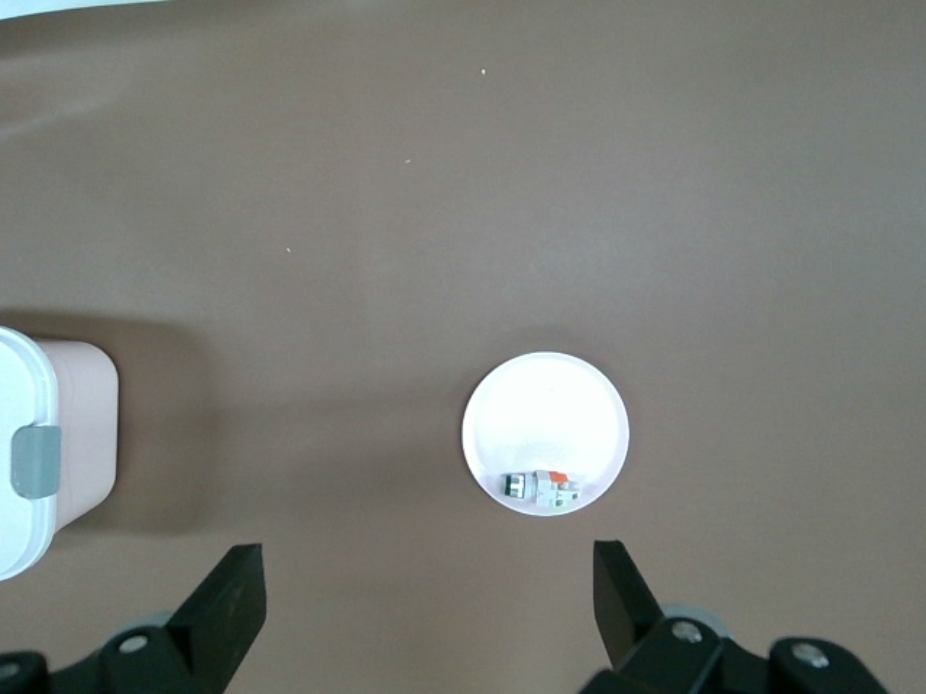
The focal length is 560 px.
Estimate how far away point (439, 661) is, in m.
0.662
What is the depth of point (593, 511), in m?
0.643
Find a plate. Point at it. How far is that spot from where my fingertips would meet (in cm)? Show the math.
Where the fingertips would meet: pixel (429, 553), depth ≈ 16.4 cm
Plate: pixel (544, 412), depth ≈ 63.5 cm
Forward = object depth - fingertip depth = 63.5 - 16.4 = 47.1 cm
Right of the fingertips ≈ 9.9 cm
Down from the fingertips ≈ 1.2 cm
Straight-line distance = sqrt(forward^2 + right^2 + down^2) = sqrt(47.1^2 + 9.9^2 + 1.2^2) = 48.1 cm
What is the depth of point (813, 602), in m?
0.640
